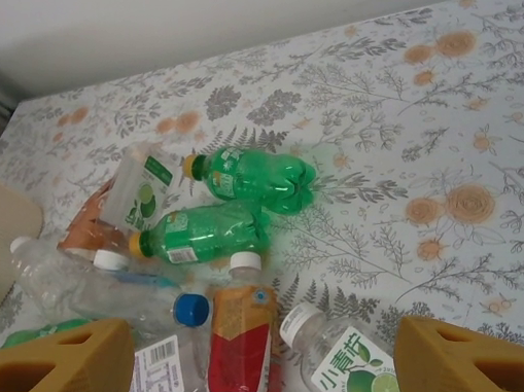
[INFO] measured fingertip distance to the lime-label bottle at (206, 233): 31.4 cm.
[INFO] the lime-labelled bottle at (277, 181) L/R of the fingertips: Right.
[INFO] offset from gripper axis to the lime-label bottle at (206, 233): Left by 5.5 cm / down by 14.4 cm.
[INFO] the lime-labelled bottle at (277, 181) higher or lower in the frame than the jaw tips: Higher.
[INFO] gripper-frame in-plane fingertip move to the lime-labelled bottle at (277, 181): Right by 1.5 cm / down by 9.7 cm.
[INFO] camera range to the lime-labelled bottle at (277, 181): 40.1 cm.
